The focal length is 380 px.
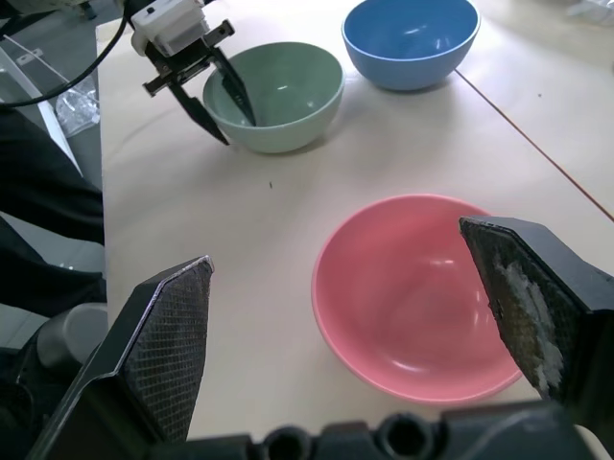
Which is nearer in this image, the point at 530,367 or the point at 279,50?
the point at 530,367

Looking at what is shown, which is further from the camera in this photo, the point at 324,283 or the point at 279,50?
the point at 279,50

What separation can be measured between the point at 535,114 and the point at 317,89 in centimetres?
21.2

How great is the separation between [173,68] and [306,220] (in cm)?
17.2

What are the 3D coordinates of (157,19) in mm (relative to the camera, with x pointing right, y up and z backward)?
(-105, 153, -271)

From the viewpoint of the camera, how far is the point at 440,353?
0.786ft

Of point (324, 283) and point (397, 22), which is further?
point (397, 22)

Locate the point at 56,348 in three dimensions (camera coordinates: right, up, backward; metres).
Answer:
(-0.290, -0.140, -0.441)

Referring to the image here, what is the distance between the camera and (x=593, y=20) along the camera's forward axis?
425mm

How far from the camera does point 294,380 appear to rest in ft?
0.822

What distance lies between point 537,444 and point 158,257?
1.072 feet

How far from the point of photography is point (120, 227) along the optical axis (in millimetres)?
356

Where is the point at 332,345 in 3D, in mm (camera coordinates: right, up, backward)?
(16, -63, -204)

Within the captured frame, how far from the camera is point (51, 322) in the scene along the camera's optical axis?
466mm

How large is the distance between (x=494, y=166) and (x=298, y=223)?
7.03 inches

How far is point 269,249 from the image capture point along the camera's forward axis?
316 millimetres

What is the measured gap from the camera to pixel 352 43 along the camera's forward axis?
1.288 feet

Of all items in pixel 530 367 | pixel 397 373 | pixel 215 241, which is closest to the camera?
pixel 530 367

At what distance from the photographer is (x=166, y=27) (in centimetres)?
27.9

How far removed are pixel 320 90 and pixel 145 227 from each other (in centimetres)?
21.9

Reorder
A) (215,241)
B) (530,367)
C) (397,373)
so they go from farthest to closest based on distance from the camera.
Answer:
(215,241), (397,373), (530,367)

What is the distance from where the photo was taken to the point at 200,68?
0.332m

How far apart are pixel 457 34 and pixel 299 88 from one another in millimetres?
171
